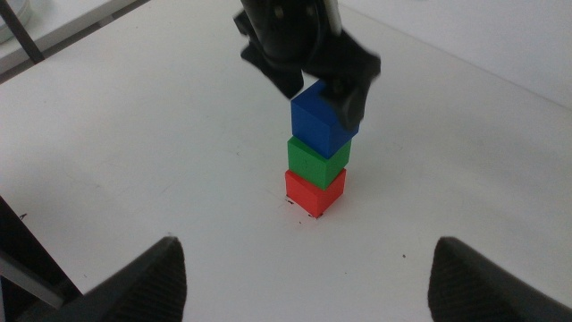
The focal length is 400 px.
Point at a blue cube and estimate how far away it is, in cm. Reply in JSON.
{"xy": [318, 130], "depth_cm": 37.3}
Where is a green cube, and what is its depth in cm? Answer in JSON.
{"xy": [318, 169], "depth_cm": 41.2}
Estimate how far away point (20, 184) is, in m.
0.52
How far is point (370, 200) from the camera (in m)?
0.49
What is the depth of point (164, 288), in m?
0.10
